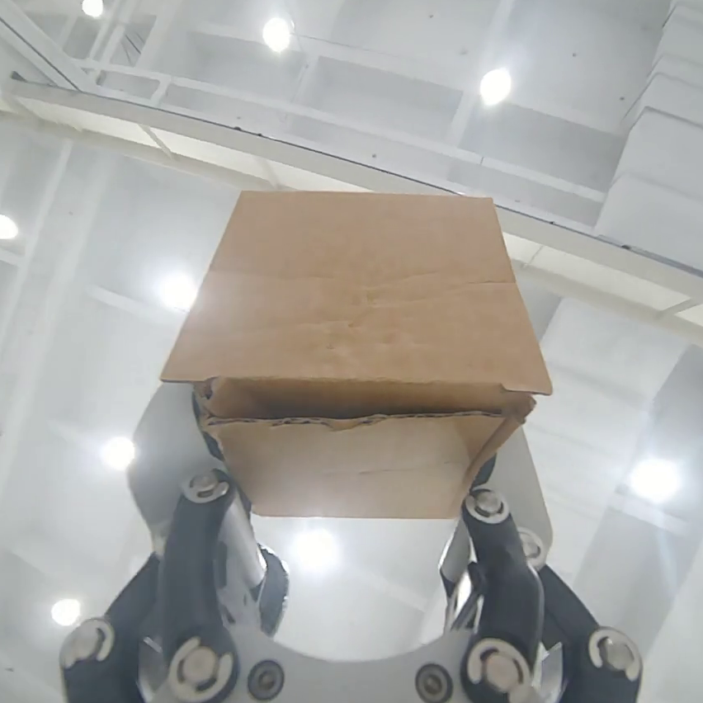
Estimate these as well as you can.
I need the width of the brown cardboard carton seen at (356,345). [centimetres] -> 8.2
i need the depth for the brown cardboard carton seen at (356,345)
[centimetres] -> 8.7
